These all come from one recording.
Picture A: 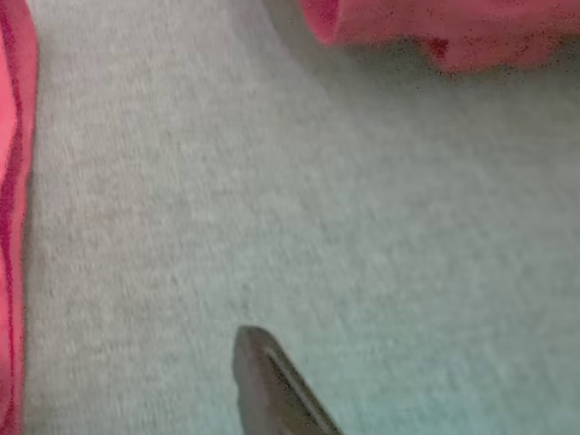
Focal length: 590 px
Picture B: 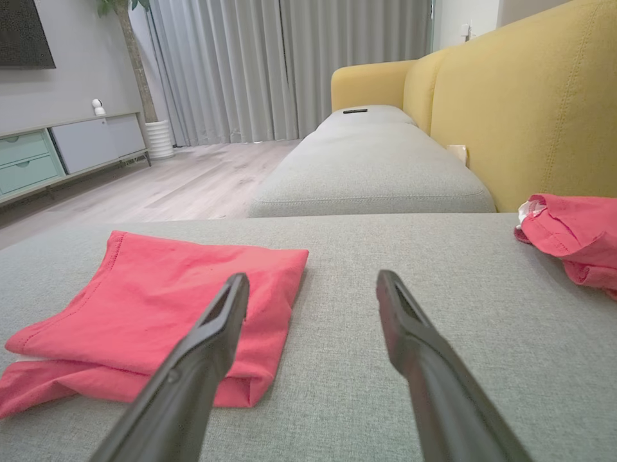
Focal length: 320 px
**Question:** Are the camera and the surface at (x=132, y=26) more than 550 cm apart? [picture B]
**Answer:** No

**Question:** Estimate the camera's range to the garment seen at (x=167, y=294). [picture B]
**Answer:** 25.9 cm

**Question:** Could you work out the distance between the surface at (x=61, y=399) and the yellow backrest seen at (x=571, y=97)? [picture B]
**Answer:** 74.3 cm

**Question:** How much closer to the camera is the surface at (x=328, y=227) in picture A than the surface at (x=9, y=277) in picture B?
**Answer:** 24.4 cm

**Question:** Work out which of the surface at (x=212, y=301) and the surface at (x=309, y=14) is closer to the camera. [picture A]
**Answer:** The surface at (x=212, y=301)

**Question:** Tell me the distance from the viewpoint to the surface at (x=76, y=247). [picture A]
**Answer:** 13.3 cm

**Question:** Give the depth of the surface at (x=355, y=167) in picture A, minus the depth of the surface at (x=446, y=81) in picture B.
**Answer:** -112.5 cm

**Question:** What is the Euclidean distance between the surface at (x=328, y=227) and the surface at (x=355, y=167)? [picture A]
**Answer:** 1.9 cm

